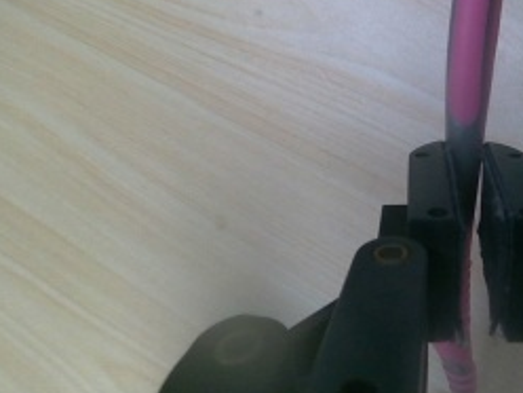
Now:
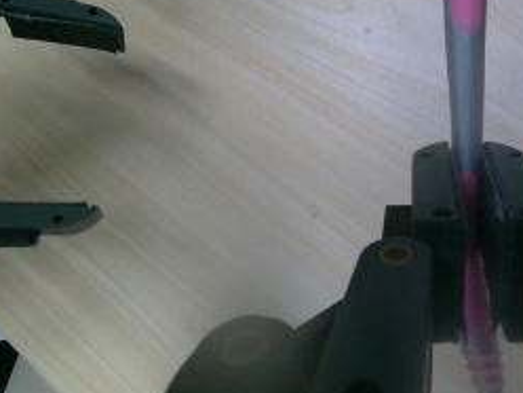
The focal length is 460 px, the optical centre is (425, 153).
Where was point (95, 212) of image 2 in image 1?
moved
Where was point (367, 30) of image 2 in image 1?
[257, 12]
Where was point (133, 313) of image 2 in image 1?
[40, 357]
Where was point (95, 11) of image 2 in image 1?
out of view
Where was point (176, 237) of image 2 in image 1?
[77, 267]
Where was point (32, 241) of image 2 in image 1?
moved
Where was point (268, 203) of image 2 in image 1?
[171, 219]
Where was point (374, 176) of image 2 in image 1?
[279, 176]
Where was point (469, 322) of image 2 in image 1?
on the gripper
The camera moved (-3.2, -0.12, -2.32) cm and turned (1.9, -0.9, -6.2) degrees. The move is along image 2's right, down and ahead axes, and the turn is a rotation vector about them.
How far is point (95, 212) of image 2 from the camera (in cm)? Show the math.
In image 1: it moved, so can't triangulate
Depth ≈ 16.7 cm
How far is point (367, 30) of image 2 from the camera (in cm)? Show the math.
In image 1: (257, 12)
Lens distortion: small
Without the rotation = (257, 12) rotated by (-1.9, 0.9, 6.2) degrees = (282, 13)
Disparity in x = 282 - 367 = -85 px
Pixels from centre = 282 - 425 = -143 px
Depth = (focal length × move right - pixels from centre × move ahead) / disparity = (460 × (-3.2) - (-143) × (-2.32)) / (-85) = (-1472 - 331.76) / (-85) = -1803.76 / (-85) = 21.2 cm
